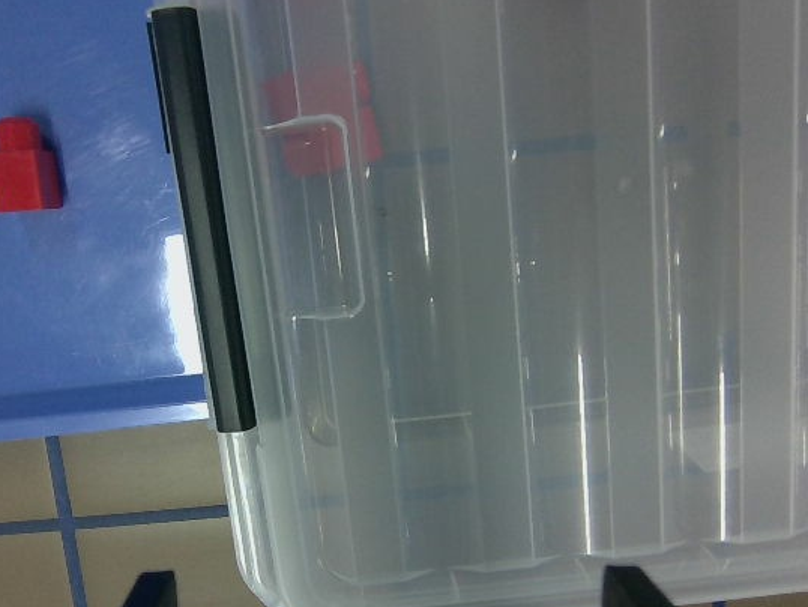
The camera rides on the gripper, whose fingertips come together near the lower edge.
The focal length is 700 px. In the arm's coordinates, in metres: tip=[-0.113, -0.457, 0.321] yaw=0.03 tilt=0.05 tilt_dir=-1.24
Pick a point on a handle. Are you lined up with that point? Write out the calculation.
Handle: at (203, 227)
Spot straight below the gripper: (345, 341)
Offset right in the image ≈ -0.062 m
Offset up in the image ≈ 0.081 m
Image right, in the arm's axes = (cos(yaw), sin(yaw)) = (cos(0.03), sin(0.03)) = (1.000, 0.030)
Image up, in the arm's axes = (-sin(yaw), cos(yaw)) = (-0.030, 1.000)
Move = offset right · image right + offset up · image up = -0.062 · (1.000, 0.030) + 0.081 · (-0.030, 1.000) = (-0.064, 0.079) m
Goal = tip + move = (-0.113, -0.457) + (-0.064, 0.079) = (-0.177, -0.378) m
Length of the move = √((-0.064)² + 0.079²) = 0.102 m
Lined up (within 0.02 m)? 0.102 ≥ 0.02, so no
